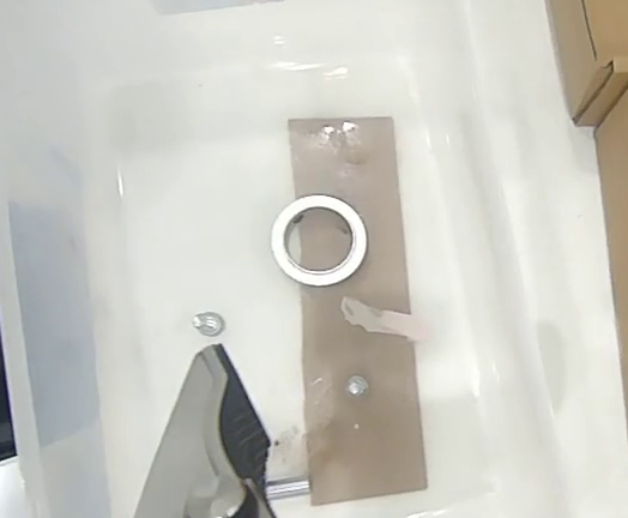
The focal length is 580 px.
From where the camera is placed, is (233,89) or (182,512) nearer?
(182,512)

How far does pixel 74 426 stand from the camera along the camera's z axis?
320mm

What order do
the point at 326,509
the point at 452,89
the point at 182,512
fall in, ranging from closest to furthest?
the point at 182,512, the point at 326,509, the point at 452,89

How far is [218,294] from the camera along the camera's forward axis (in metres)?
0.339

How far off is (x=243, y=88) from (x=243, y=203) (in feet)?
0.221

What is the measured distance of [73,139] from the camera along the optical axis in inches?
14.12

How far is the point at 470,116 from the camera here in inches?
13.77

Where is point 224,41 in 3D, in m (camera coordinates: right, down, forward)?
(-0.044, -0.118, 0.344)

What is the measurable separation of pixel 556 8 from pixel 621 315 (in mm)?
192

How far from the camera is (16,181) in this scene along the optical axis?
289 millimetres

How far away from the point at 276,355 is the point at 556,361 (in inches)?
6.31

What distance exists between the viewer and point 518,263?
327 mm

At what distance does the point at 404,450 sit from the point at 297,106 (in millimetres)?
206

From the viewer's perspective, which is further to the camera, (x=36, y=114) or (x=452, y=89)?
(x=452, y=89)

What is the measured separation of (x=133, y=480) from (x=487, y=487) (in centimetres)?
18.7

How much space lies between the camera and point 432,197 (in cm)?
34.1

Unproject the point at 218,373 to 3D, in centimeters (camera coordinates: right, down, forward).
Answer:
(-1.6, 2.1, 11.5)

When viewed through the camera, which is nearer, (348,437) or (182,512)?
(182,512)

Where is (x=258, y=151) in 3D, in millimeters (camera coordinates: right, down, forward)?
(-27, -62, 354)

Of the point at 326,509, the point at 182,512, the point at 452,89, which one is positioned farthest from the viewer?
the point at 452,89

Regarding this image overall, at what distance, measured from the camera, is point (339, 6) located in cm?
31.4

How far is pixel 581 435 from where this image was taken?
30.2cm

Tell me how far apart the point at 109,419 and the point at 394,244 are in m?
0.176
